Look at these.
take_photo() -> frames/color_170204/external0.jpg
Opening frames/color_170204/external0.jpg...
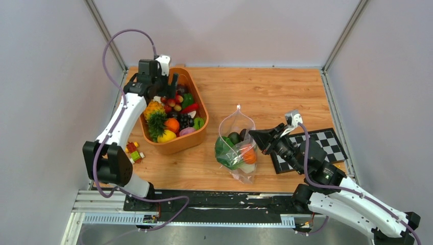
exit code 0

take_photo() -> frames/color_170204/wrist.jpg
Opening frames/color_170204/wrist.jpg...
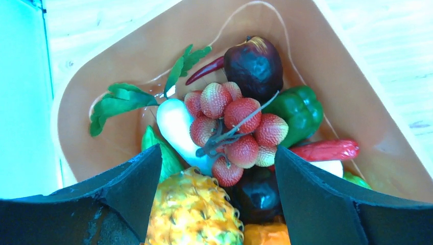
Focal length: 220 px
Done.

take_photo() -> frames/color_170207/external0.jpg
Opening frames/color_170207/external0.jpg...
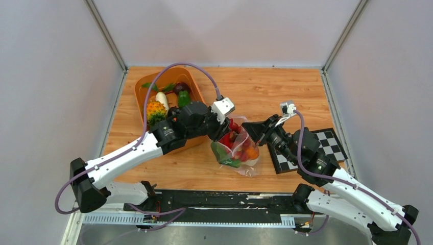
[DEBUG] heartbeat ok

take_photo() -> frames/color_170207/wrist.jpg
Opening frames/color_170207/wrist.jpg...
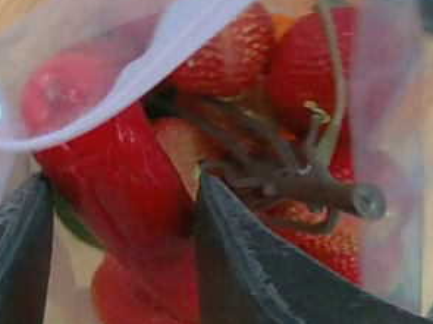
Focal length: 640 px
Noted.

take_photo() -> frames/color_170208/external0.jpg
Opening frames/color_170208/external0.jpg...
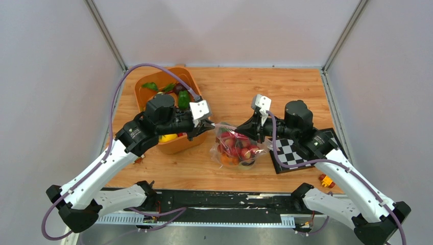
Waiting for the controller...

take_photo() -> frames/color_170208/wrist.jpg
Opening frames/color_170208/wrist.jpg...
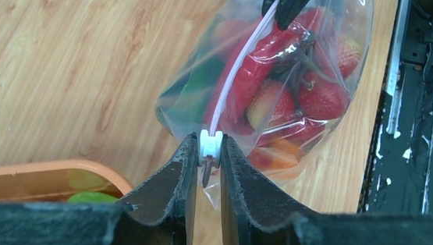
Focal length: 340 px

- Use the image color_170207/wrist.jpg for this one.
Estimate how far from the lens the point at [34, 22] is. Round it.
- 0.39 m
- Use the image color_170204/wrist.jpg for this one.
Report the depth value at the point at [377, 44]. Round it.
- 0.34 m
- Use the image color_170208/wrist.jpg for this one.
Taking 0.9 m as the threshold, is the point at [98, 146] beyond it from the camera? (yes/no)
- No
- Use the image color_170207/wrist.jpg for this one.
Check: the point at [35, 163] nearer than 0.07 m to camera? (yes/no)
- No
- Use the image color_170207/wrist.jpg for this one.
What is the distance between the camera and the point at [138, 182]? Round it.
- 0.14 m
